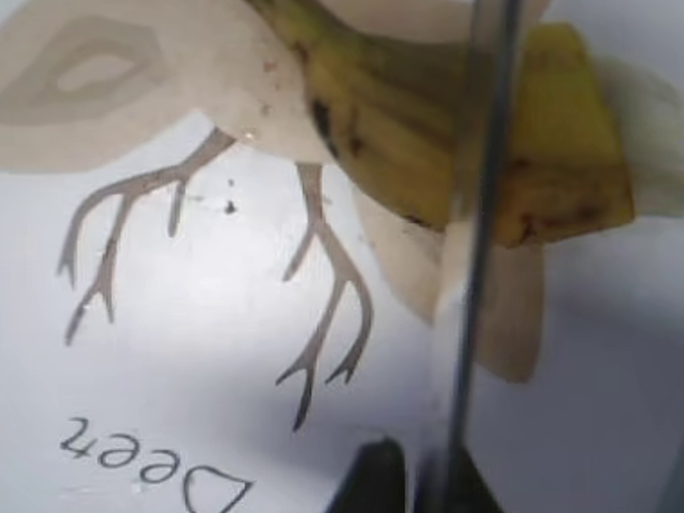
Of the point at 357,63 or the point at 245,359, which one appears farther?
the point at 245,359

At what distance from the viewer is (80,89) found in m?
0.19

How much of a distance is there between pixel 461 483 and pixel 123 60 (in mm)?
126

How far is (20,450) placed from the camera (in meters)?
0.20

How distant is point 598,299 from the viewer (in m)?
0.19

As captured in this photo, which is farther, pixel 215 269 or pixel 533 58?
pixel 215 269

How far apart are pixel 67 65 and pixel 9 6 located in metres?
0.02

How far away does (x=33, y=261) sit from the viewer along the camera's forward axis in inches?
7.78

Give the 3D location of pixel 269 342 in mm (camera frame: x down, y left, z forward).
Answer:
(19, 16, 195)

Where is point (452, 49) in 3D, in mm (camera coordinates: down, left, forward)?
(-40, -22, 172)

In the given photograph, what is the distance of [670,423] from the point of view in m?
0.19

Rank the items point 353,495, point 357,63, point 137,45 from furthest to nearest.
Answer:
point 137,45
point 357,63
point 353,495

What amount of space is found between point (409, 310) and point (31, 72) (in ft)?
0.31

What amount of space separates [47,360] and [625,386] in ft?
0.42

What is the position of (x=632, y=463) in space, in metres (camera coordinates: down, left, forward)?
(0.046, -0.065, 0.192)

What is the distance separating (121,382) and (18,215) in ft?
0.14

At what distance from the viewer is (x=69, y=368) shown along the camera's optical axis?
20.0cm

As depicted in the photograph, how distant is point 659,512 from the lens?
0.19m

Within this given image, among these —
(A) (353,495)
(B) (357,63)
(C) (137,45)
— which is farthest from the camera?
(C) (137,45)

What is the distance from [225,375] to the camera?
197 mm

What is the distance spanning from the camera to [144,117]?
19.2 cm

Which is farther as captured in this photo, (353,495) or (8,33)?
(8,33)
